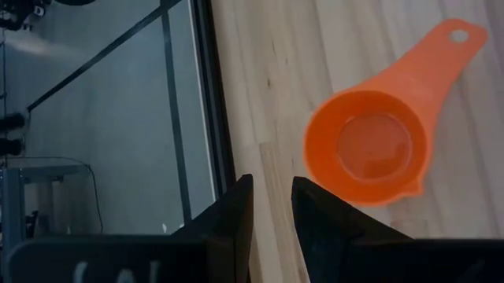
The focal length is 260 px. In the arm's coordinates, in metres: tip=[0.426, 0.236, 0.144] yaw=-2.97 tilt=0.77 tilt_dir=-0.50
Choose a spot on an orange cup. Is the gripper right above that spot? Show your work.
Orange cup: at (370, 134)
Where the gripper would land: (365, 178)
Error right in the picture ≈ 0.007 m
Error up in the picture ≈ 0.038 m
Picture right, in the arm's axes = (cos(yaw), sin(yaw)) = (cos(-2.97), sin(-2.97)) = (-0.985, -0.171)
Picture up, in the arm's axes = (-sin(yaw), cos(yaw)) = (0.171, -0.985)
Move = error right * picture right + error up * picture up = 0.007 * (-0.985, -0.171) + 0.038 * (0.171, -0.985) = (0.000, -0.039) m
New position = tip + move = (0.426, 0.236) + (0.000, -0.039) = (0.426, 0.197) m
Length of the move = sqrt(0.000^2 + (-0.039)^2) = 0.039 m
Lined up (within 0.02 m)? 0.039 >= 0.02, so no
